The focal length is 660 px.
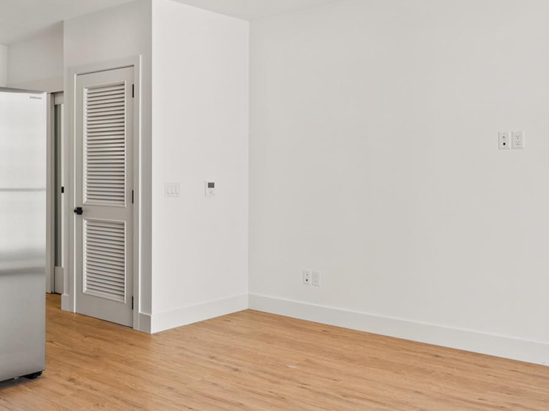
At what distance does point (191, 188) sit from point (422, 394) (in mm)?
2567

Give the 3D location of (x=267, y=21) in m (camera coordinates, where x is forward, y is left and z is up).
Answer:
(6.07, 0.08, 1.73)

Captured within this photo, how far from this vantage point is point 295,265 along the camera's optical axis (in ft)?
19.6

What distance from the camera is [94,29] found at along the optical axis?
5.67m

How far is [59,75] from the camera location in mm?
6398

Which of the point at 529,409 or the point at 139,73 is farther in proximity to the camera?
the point at 139,73

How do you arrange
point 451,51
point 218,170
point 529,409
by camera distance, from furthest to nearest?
1. point 218,170
2. point 451,51
3. point 529,409

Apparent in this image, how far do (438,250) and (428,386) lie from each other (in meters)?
1.25

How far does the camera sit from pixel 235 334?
535cm

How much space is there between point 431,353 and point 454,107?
1816 millimetres

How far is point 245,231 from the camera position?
626 centimetres

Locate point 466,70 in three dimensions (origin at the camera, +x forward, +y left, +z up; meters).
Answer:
(4.94, -1.40, 1.01)

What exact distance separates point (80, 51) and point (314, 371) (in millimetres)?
3470

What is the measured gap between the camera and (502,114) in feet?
15.7

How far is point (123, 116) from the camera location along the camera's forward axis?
17.9 ft

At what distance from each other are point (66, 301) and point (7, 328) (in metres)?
2.17

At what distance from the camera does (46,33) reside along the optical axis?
6456 mm

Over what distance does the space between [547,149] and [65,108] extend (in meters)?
4.01

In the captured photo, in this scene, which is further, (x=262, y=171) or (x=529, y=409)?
(x=262, y=171)

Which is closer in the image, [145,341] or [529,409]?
[529,409]

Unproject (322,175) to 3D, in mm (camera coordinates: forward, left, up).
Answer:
(5764, -402, 279)

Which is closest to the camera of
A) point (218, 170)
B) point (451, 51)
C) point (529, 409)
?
point (529, 409)

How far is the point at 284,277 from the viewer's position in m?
6.07
